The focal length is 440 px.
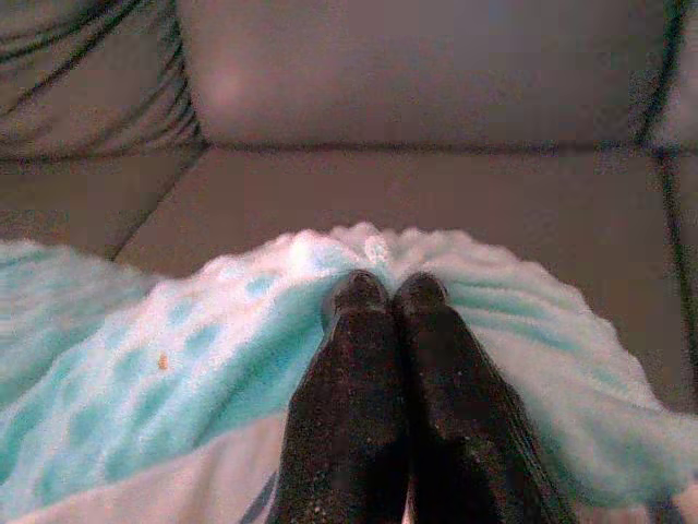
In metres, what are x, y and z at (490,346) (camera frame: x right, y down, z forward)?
(0.033, 0.020, 0.102)

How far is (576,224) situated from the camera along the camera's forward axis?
0.373m

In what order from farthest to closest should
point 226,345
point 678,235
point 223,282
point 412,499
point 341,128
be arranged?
point 341,128 > point 678,235 > point 223,282 > point 226,345 > point 412,499

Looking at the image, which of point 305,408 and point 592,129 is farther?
point 592,129

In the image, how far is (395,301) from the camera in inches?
3.41

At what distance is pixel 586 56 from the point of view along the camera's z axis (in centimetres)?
38.0

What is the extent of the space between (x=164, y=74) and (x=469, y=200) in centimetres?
40.4

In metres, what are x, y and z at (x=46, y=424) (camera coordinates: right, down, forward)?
(-0.080, 0.044, 0.118)

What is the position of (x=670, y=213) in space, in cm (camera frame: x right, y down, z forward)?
(26.6, -3.8, 36.5)

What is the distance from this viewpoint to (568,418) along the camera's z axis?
0.252 feet

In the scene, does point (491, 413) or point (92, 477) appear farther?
point (92, 477)

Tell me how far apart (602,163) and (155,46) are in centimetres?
51.2

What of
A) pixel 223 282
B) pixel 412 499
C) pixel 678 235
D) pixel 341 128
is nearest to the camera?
pixel 412 499

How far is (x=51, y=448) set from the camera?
0.367 feet

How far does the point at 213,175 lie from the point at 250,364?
1.523 feet

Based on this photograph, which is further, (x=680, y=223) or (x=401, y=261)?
(x=680, y=223)

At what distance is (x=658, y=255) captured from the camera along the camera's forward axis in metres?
0.341

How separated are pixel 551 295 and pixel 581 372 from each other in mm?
32

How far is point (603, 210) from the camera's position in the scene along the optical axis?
379mm

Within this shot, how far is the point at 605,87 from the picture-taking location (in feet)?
1.279

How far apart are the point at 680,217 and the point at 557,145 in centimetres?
12.1

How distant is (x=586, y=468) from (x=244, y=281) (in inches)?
3.31

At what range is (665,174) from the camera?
1.290ft
